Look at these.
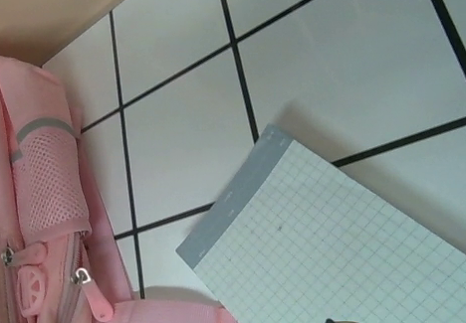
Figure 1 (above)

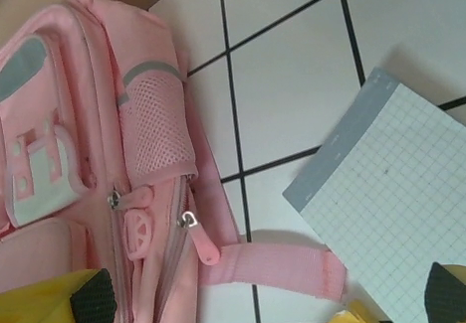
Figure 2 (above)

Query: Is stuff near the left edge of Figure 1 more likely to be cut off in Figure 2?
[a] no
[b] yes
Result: [a]
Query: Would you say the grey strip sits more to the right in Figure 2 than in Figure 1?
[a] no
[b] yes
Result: [b]
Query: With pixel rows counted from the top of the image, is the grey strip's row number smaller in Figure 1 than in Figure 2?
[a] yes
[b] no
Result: [b]
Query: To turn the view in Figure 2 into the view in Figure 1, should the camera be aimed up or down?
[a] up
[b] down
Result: [a]
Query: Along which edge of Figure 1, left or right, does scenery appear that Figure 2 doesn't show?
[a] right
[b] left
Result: [a]
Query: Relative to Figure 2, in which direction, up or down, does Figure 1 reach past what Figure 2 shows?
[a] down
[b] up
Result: [b]
